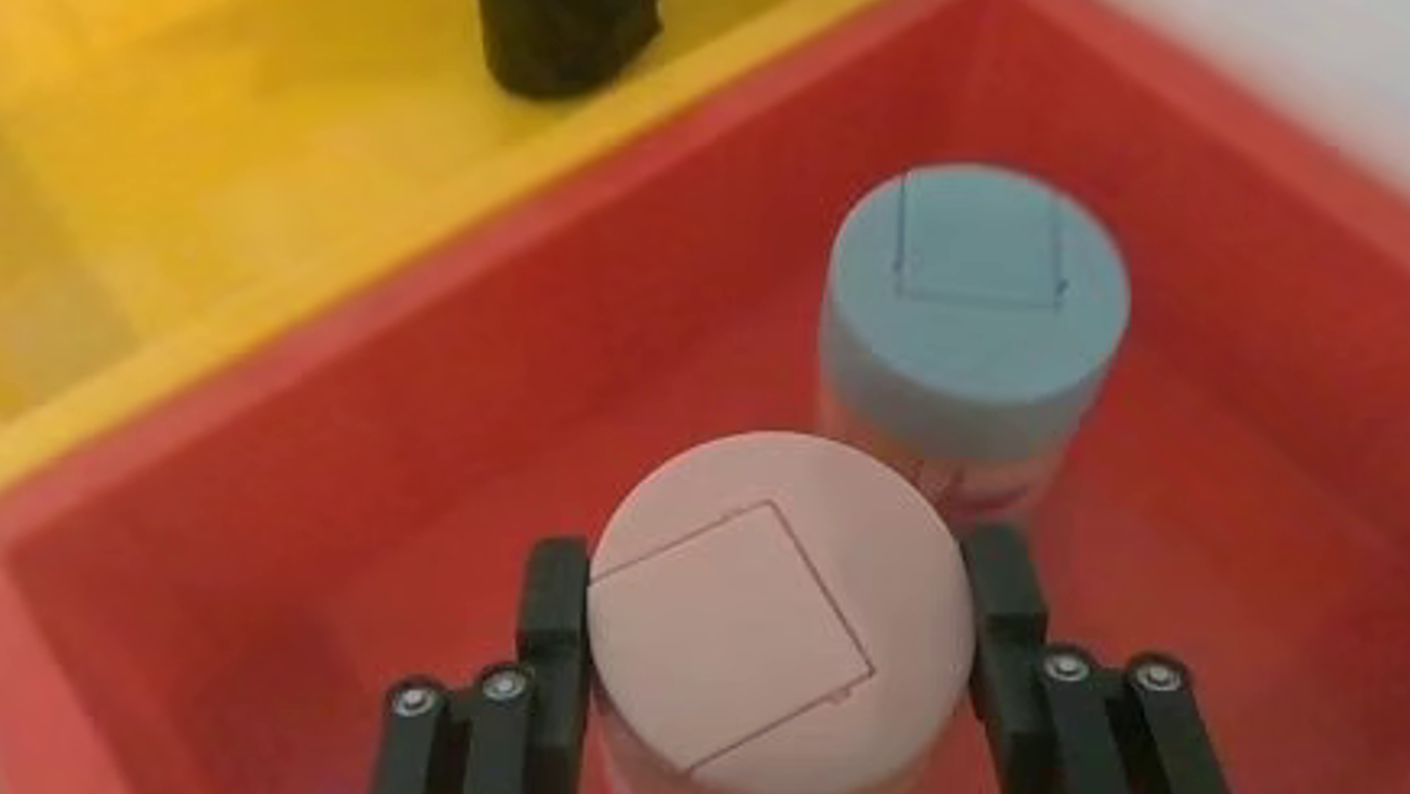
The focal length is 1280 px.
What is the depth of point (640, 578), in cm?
16.3
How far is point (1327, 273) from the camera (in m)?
0.25
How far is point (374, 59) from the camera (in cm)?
35.8
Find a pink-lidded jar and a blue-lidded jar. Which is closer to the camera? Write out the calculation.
Pink-lidded jar: pixel (753, 743), depth ≈ 15.3 cm
Blue-lidded jar: pixel (980, 283), depth ≈ 21.0 cm
Depths: 15.3 < 21.0
Answer: pink-lidded jar
